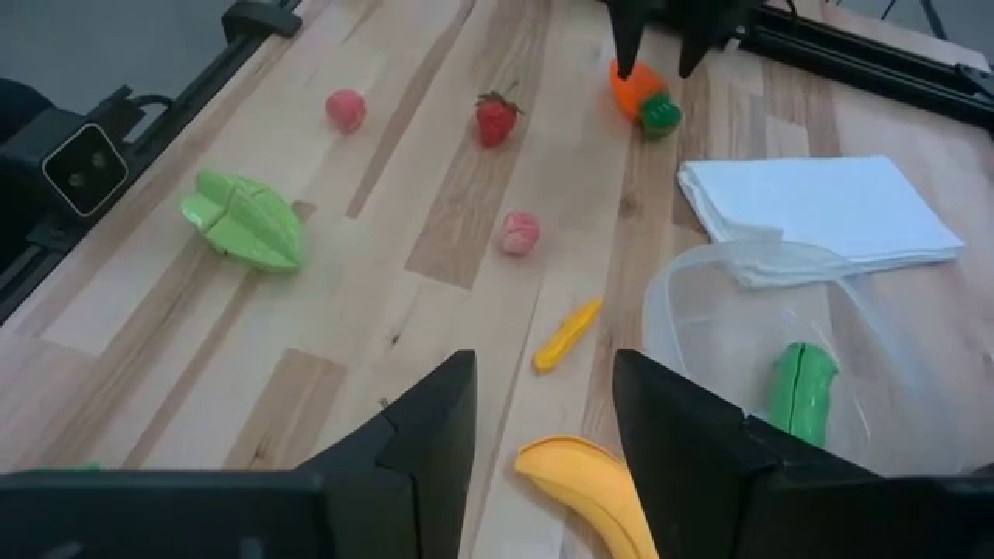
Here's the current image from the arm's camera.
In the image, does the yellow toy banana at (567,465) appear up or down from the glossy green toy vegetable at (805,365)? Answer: down
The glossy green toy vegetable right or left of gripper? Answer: right
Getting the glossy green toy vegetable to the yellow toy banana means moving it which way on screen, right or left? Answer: left
